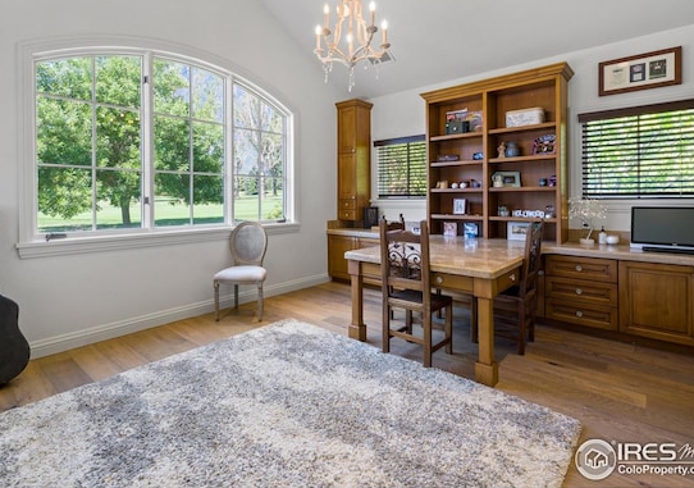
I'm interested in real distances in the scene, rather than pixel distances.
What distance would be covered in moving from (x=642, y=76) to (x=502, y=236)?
73.5 inches

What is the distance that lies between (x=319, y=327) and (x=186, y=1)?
136 inches

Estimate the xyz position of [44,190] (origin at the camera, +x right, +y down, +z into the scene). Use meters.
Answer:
(-2.44, -0.43, 2.85)

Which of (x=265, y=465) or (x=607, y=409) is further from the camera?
(x=607, y=409)

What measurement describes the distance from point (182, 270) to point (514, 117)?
3.73 m

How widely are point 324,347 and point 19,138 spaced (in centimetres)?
281

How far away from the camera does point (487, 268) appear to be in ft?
8.04

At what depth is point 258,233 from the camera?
163 inches

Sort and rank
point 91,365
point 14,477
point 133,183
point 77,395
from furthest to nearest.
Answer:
point 133,183 > point 91,365 > point 77,395 > point 14,477

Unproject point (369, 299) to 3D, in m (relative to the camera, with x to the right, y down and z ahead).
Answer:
(0.26, 0.67, 4.64)

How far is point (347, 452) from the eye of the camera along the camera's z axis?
1782 millimetres

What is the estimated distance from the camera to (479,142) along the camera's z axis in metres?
4.41

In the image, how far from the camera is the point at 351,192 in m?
5.23

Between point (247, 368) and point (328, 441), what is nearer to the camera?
point (328, 441)

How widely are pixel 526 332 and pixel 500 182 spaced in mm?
1590

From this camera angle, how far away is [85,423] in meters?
1.96

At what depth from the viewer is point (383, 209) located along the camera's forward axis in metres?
5.34

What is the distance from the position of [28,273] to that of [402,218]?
3.78 metres

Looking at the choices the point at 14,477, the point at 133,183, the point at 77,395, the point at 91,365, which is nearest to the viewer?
the point at 14,477

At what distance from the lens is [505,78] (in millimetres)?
3842

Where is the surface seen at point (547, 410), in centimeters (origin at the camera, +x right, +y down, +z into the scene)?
(110, 92, 220)

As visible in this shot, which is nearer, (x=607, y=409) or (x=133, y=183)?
(x=607, y=409)

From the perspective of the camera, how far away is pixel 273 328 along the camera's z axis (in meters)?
3.47
